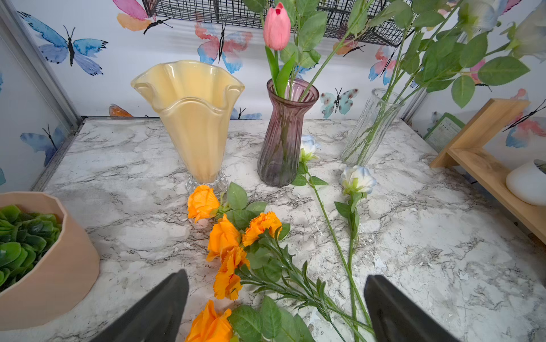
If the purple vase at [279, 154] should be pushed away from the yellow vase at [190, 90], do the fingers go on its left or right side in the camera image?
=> left
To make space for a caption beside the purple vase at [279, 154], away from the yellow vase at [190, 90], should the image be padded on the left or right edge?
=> right
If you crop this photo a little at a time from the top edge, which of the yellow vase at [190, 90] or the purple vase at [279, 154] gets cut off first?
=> the yellow vase
